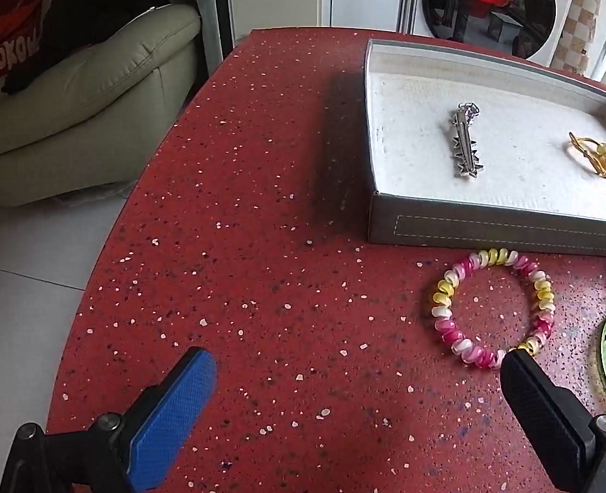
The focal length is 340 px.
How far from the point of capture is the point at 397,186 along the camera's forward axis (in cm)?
19.9

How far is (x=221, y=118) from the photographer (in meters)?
0.27

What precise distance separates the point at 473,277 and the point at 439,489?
0.351 feet

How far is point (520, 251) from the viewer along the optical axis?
0.541 ft

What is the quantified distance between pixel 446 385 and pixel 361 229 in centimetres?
9.4

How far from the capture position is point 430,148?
21.8 cm

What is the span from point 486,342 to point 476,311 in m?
0.02

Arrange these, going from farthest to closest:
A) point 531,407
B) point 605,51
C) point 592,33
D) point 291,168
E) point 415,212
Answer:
point 605,51, point 592,33, point 291,168, point 415,212, point 531,407

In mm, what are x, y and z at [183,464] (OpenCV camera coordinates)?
(-57, 94, 121)

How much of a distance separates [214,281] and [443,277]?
119mm

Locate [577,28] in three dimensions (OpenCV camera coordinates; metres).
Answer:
(1.007, -0.866, 0.781)

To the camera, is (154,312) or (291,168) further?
(291,168)

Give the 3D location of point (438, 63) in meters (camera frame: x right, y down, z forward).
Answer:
(0.123, -0.177, 0.273)

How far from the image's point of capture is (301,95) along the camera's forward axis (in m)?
0.28

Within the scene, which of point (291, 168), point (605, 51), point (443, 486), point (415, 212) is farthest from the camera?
point (605, 51)

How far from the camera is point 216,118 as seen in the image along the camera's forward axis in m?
0.27

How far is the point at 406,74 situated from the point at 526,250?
0.21 metres

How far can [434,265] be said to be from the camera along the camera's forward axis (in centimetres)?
16.7

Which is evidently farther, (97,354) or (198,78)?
(198,78)

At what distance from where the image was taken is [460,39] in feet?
3.16

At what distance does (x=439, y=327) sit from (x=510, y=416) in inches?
2.16

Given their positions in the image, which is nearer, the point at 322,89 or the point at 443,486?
the point at 443,486

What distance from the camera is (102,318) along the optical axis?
0.544 ft
